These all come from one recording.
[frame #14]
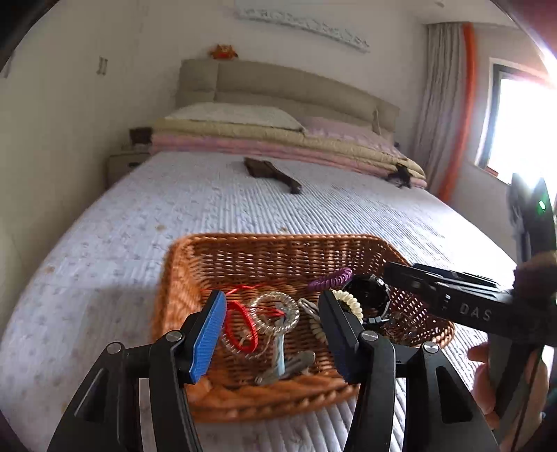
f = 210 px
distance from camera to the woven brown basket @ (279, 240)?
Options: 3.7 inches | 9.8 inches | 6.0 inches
9.8 inches
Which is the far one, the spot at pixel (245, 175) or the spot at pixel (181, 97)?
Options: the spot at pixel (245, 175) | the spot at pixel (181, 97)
the spot at pixel (181, 97)
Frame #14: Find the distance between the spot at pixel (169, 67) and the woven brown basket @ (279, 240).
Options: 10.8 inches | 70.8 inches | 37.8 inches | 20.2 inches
70.8 inches
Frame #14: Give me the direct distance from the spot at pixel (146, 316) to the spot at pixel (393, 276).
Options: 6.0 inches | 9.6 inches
9.6 inches
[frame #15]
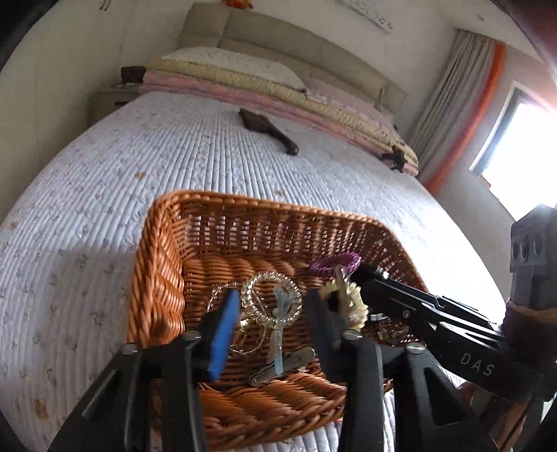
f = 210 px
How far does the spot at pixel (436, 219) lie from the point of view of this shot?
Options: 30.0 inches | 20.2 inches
30.0 inches
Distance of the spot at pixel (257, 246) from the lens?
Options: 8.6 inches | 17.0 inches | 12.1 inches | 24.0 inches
8.6 inches
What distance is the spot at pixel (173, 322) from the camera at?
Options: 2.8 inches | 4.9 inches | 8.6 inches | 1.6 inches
4.9 inches
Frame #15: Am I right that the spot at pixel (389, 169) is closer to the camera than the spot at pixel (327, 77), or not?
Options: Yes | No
Yes
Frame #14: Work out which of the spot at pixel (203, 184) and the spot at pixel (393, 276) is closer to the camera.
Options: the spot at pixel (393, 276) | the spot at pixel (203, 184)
the spot at pixel (393, 276)
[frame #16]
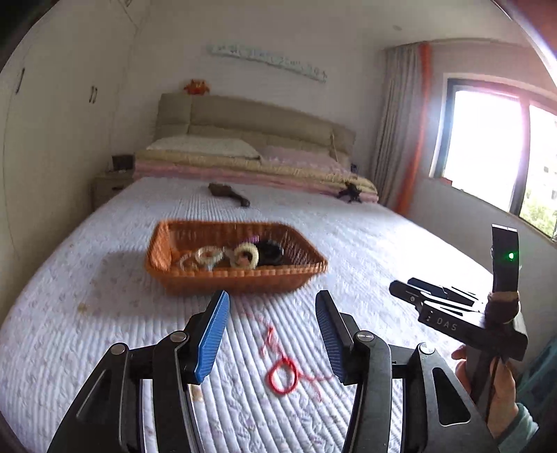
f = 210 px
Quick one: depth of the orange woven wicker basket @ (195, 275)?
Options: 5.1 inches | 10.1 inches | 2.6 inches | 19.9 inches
10.1 inches
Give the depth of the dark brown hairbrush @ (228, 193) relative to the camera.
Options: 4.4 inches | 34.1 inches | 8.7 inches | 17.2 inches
34.1 inches
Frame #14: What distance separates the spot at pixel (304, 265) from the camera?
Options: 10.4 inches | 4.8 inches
10.4 inches
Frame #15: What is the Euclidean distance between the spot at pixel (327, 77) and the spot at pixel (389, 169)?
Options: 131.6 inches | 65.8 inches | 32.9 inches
32.9 inches
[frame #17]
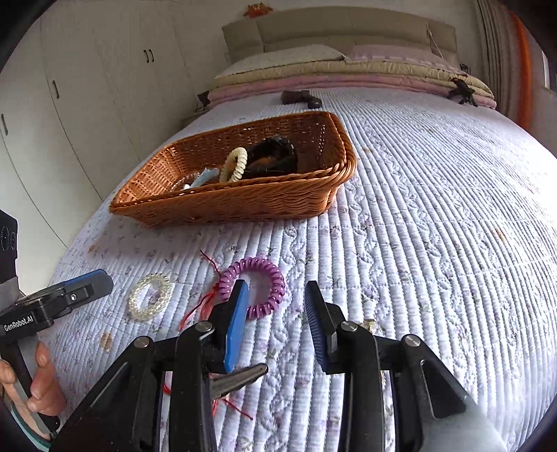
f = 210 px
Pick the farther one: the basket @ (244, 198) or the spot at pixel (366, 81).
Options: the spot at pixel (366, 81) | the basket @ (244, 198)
the spot at pixel (366, 81)
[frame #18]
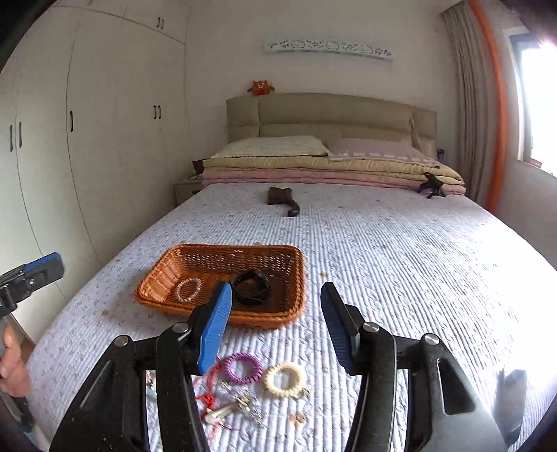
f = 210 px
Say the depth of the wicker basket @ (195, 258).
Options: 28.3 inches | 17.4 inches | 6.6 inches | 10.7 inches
17.4 inches
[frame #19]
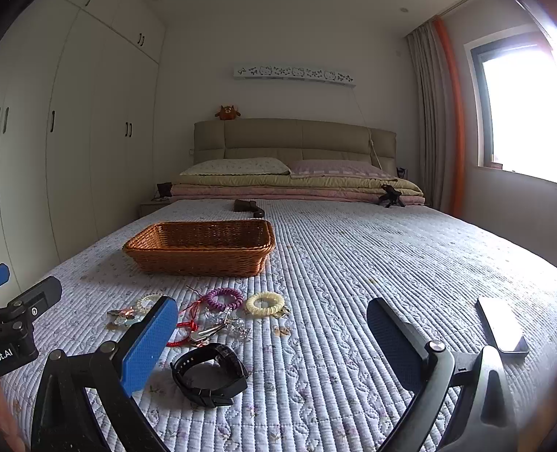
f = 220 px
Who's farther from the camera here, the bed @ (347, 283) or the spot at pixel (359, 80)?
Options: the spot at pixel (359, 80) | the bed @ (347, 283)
the spot at pixel (359, 80)
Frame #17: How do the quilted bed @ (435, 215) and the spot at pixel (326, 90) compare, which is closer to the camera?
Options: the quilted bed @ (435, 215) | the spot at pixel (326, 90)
the quilted bed @ (435, 215)
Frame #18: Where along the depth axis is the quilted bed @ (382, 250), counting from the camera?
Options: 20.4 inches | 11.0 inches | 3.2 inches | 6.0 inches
20.4 inches
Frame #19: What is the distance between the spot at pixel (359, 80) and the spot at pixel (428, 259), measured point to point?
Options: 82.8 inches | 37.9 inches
82.8 inches
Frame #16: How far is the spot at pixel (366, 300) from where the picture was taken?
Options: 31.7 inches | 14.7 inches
14.7 inches
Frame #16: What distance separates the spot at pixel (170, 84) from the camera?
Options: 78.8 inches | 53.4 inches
53.4 inches
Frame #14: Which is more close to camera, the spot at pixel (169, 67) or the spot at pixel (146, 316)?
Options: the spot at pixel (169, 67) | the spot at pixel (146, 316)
the spot at pixel (146, 316)
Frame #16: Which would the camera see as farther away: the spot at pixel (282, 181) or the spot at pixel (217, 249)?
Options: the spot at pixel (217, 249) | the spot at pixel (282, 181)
the spot at pixel (282, 181)
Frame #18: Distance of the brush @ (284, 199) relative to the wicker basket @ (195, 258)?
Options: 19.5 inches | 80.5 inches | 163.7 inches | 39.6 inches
19.5 inches
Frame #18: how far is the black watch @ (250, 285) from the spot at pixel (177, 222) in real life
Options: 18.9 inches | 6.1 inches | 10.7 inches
18.9 inches
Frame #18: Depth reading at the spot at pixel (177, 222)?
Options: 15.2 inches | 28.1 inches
28.1 inches
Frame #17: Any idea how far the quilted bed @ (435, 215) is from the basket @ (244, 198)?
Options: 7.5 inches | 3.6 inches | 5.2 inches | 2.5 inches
7.5 inches
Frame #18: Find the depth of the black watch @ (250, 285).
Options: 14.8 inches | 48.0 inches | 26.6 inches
14.8 inches
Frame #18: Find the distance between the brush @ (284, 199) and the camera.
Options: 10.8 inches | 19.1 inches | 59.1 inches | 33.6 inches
33.6 inches
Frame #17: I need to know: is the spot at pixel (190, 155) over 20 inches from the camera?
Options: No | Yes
No
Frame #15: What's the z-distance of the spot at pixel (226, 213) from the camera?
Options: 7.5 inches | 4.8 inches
7.5 inches
